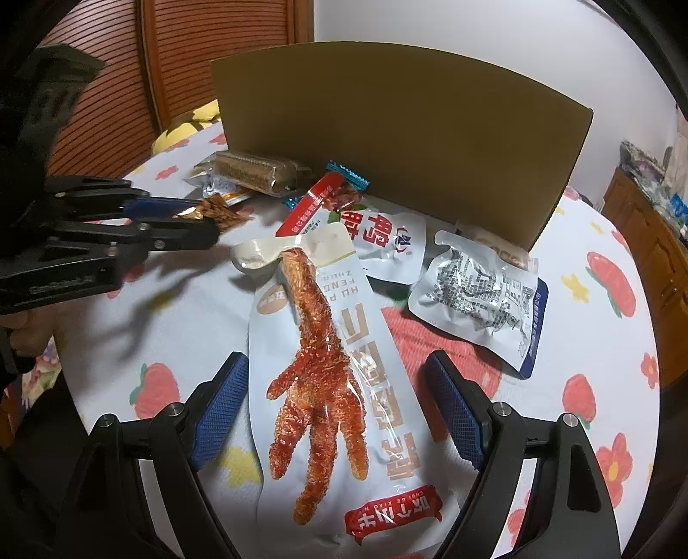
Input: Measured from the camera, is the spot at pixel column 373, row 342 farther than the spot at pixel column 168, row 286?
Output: no
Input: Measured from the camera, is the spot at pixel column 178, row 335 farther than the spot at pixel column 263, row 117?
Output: no
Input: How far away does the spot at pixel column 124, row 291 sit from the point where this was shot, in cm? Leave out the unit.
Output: 14.7
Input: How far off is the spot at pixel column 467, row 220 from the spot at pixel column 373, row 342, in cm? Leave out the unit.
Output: 12.1
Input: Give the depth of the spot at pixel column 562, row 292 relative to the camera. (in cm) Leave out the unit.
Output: 14.3
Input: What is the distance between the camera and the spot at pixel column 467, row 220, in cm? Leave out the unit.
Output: 17.1
